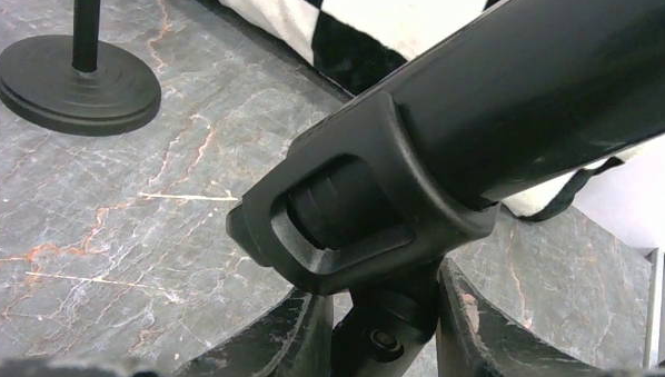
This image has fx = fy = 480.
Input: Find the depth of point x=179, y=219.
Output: Estimated at 0.357 m.
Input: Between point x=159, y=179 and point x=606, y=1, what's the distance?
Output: 0.353 m
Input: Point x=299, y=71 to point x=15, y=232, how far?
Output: About 0.337 m apart.
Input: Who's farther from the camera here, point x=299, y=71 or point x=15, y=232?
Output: Point x=299, y=71 is further away.
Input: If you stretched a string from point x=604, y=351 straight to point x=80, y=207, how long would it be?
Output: 0.442 m
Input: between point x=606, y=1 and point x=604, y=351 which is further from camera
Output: That would be point x=604, y=351.
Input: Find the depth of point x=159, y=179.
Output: Roughly 0.377 m from the viewpoint.
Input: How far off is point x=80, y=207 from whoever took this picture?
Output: That's 0.337 m.
